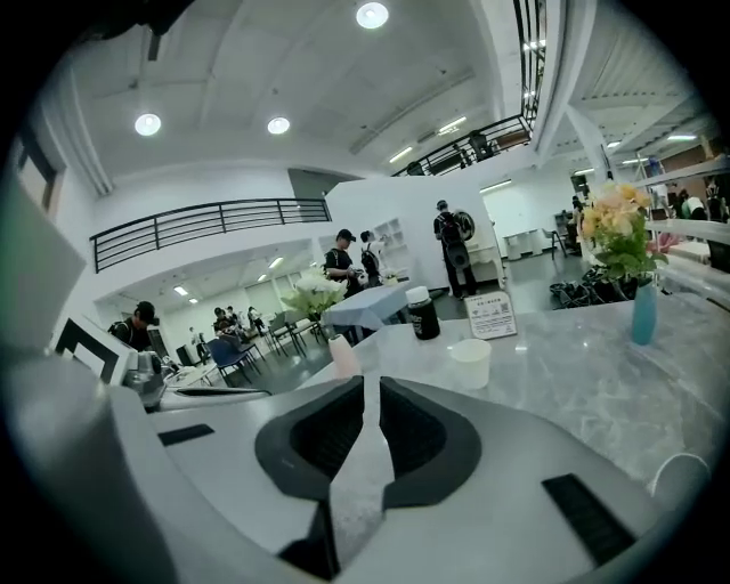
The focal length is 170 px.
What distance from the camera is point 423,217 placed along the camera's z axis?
326.5 cm

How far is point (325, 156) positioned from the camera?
4.469 m

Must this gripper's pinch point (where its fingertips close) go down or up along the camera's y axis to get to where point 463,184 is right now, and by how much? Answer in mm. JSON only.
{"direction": "up", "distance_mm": 2174}

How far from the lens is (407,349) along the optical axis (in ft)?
1.649

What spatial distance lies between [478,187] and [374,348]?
3.584 metres

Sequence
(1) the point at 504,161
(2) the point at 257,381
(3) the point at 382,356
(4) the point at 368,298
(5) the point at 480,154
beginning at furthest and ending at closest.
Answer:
(5) the point at 480,154, (1) the point at 504,161, (2) the point at 257,381, (4) the point at 368,298, (3) the point at 382,356

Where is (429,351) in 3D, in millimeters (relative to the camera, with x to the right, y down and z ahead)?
(163, 155, 449)

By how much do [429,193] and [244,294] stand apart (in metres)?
5.366

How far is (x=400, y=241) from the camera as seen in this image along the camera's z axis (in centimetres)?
368.4

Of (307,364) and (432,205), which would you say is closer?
(307,364)

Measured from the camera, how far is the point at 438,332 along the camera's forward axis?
52.0 cm

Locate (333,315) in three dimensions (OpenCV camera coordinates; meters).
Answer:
(-0.335, 0.181, 1.550)

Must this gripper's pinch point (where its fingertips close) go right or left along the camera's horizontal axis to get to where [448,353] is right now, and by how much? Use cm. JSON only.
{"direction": "right", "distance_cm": 21.0}

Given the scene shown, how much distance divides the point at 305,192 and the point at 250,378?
492.9 centimetres

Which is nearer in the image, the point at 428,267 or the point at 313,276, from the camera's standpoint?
the point at 313,276

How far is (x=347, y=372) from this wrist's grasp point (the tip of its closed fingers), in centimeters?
34.9

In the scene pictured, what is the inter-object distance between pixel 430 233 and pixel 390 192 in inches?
51.63

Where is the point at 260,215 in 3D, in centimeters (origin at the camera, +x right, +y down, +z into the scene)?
(-266.7, -196.6, 355.4)

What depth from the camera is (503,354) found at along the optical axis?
1.047 ft

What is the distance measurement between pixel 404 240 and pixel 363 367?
3.542m

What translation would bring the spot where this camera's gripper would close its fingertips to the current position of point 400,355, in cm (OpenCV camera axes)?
(9.7, 12.2, 37.9)

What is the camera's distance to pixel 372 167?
539.3cm

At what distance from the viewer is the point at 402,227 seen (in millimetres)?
3579

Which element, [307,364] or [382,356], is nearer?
[382,356]

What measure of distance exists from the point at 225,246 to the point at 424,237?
165.71 inches

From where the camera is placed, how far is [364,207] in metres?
3.964

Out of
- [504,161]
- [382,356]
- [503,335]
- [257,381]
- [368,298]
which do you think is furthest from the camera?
[504,161]
